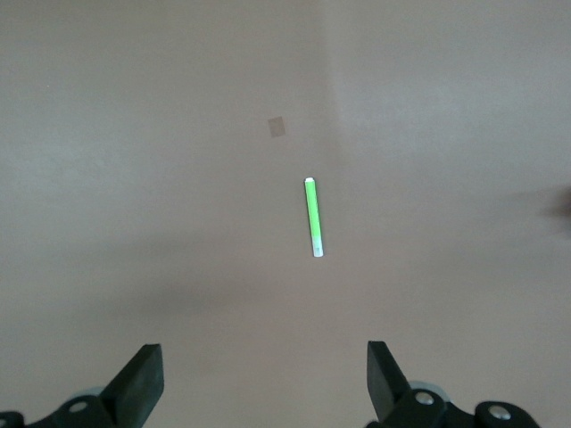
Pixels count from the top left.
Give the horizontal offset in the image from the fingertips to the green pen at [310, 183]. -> Right: 45 millimetres
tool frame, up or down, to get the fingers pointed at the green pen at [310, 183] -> Up
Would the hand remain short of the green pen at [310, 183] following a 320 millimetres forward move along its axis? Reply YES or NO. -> YES
